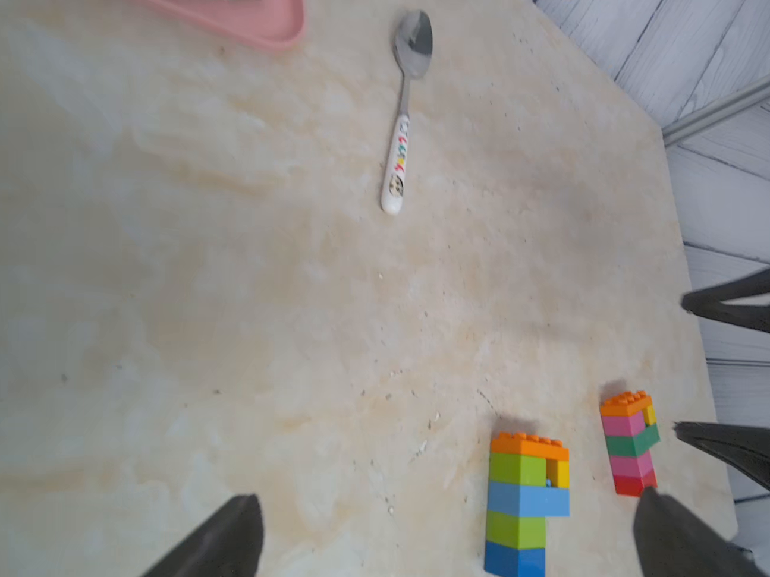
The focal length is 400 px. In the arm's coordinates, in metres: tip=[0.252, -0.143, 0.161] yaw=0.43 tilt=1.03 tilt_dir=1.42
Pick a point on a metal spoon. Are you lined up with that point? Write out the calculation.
Metal spoon: at (401, 113)
Going straight down, the gripper lands at: (236, 466)
Offset right in the picture ≈ 0.084 m
Offset up in the picture ≈ 0.241 m
Picture right, in the arm's axes = (cos(yaw), sin(yaw)) = (cos(0.43), sin(0.43)) = (0.909, 0.417)
Picture up, in the arm's axes = (-sin(yaw), cos(yaw)) = (-0.417, 0.909)
Move = offset right · picture right + offset up · picture up = 0.084 · (0.909, 0.417) + 0.241 · (-0.417, 0.909) = (-0.024, 0.254) m
Target = tip + move = (0.252, -0.143) + (-0.024, 0.254) = (0.228, 0.111) m
Distance to move = √((-0.024)² + 0.254²) = 0.255 m
Lined up (within 0.02 m)? 0.255 ≥ 0.02, so no
